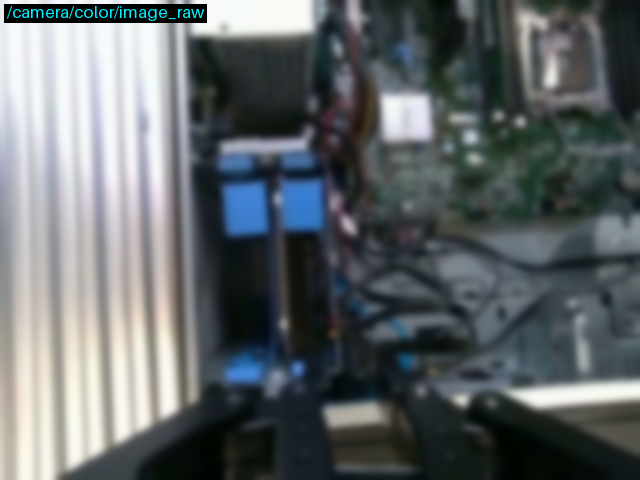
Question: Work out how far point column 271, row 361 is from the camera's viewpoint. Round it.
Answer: 22 cm

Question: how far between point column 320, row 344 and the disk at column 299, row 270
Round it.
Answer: 4 cm

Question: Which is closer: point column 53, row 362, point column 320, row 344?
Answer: Point column 320, row 344

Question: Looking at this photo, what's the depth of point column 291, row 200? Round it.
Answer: 20 cm

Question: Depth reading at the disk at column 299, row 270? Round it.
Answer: 20 cm

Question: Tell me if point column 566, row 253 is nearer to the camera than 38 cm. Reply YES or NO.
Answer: YES

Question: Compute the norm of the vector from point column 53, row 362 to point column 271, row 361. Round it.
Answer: 24 cm

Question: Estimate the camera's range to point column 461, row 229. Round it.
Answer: 35 cm

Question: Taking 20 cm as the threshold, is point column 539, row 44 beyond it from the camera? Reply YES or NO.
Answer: YES

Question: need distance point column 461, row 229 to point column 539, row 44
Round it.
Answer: 19 cm

